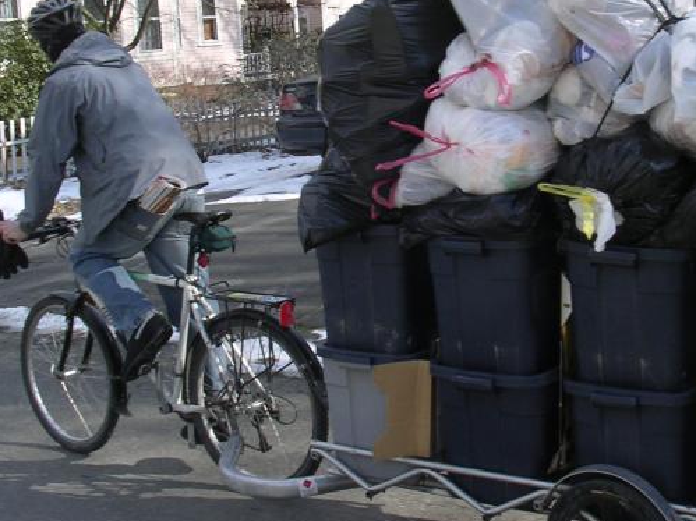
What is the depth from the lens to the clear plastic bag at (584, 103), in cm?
356.1
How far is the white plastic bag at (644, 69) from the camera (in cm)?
333.0
